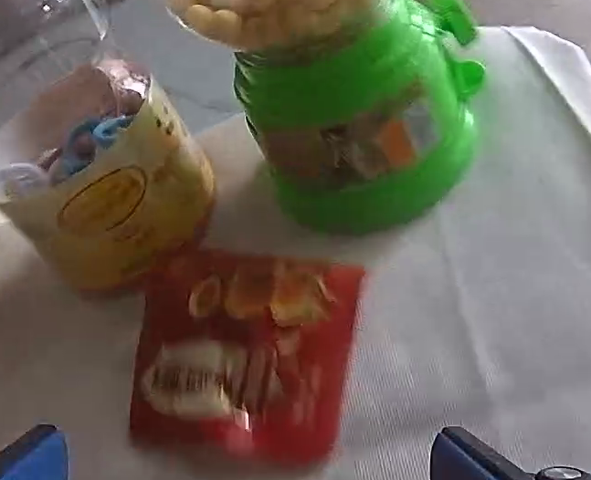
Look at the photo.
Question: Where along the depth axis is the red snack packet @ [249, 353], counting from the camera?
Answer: 21.2 cm

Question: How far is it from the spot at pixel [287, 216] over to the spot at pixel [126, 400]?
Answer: 9.3 cm

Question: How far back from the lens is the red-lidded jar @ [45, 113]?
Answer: 22.4 cm

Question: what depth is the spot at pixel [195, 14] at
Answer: 20.6 cm

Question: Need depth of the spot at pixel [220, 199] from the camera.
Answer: 28.6 cm

